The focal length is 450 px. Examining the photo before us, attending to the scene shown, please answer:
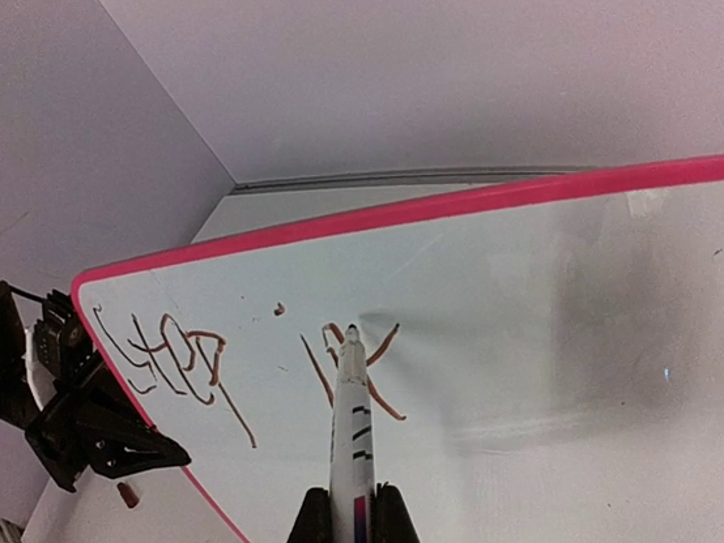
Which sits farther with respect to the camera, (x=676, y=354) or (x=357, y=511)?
(x=676, y=354)

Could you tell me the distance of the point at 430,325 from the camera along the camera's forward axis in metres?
0.146

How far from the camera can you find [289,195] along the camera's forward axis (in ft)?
2.354

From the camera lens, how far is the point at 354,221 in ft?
0.447

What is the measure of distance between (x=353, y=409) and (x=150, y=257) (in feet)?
0.383

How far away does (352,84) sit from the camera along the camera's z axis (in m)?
0.563

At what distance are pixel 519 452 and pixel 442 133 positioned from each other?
0.482m

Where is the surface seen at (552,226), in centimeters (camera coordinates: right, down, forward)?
(5.2, -1.2, 11.5)

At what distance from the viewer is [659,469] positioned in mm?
145

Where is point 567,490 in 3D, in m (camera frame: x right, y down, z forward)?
(0.089, 0.094, 0.166)

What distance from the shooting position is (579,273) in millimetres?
119

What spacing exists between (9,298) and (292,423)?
9.73 inches

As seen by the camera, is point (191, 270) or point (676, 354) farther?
point (191, 270)

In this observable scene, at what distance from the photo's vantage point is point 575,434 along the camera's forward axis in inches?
5.87

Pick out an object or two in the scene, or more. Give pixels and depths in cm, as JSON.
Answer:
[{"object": "marker", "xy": [352, 406], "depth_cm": 11.3}]

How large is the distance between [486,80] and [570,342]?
43.0 cm

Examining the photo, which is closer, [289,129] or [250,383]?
[250,383]

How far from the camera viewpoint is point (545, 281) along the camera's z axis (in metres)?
0.124
